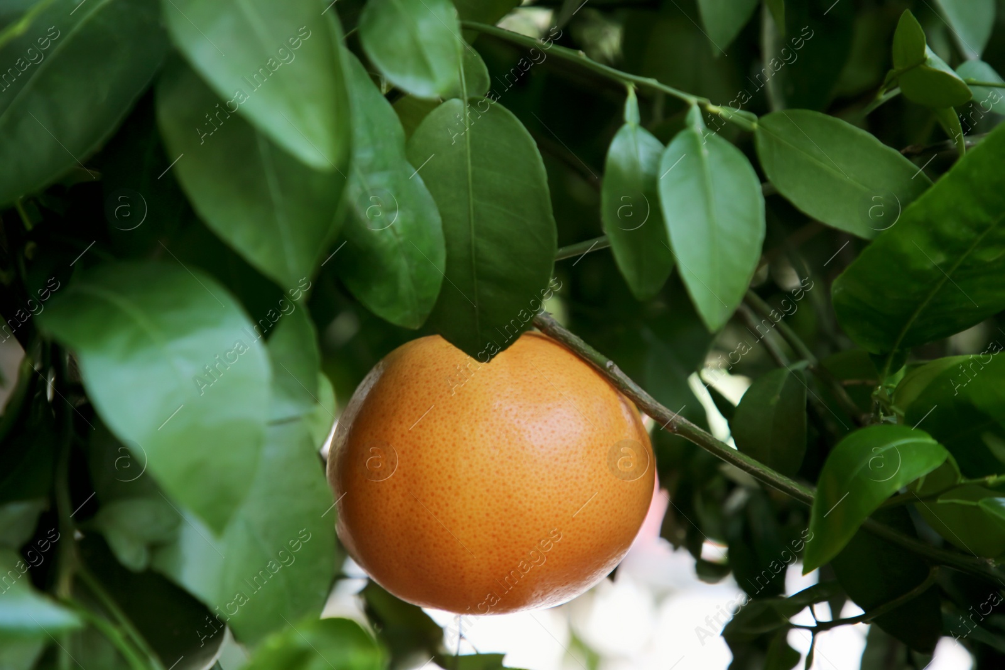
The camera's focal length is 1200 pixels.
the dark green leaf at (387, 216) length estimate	3.2 in
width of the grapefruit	4.5 in
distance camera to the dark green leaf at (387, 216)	13.9 in
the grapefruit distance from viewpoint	16.2 in
